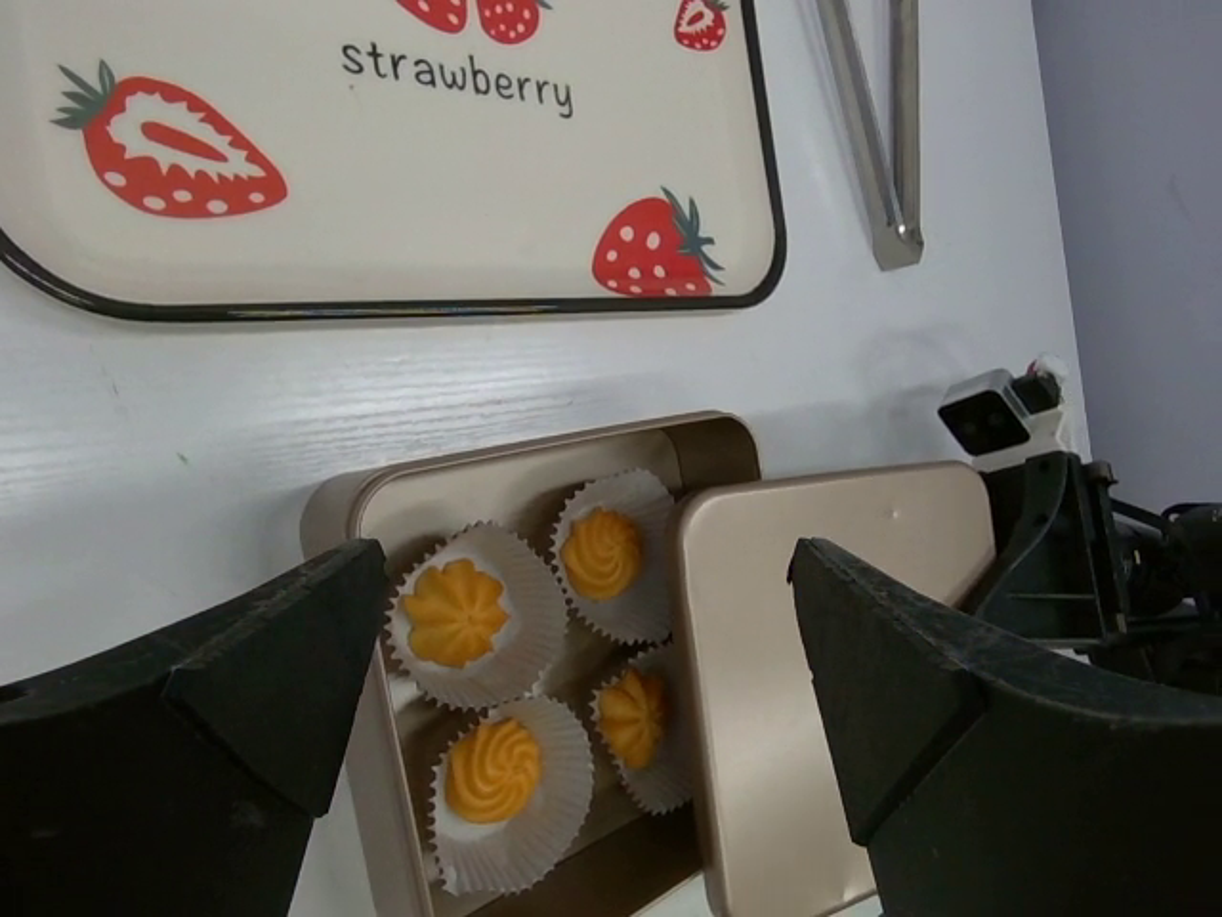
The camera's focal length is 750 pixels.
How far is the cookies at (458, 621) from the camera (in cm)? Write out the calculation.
Actual size ≈ 3.9 cm
Edges: (444, 565), (469, 663)
Size in the image = √((469 − 444)² + (663 − 565)²) = 101 px
Distance from the camera = focal length × actual size ÷ size in the image = 750 × 3.9 ÷ 101 = 29.0 cm
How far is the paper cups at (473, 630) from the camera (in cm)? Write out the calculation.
Actual size ≈ 6.6 cm
Edges: (415, 679), (550, 568)
Size in the image = √((550 − 415)² + (679 − 568)²) = 175 px
Distance from the camera = focal length × actual size ÷ size in the image = 750 × 6.6 ÷ 175 = 28.3 cm
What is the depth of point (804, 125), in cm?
45.3
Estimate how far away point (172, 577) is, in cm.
24.6
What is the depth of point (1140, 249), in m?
0.661
